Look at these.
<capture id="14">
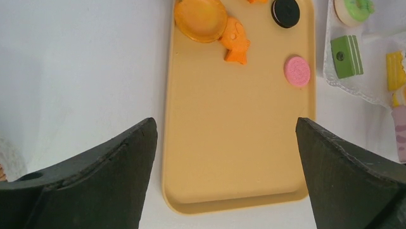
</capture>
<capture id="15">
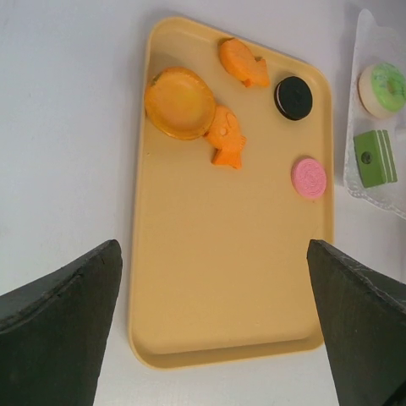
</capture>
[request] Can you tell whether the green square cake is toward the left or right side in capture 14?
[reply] right
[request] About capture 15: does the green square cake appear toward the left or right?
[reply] right
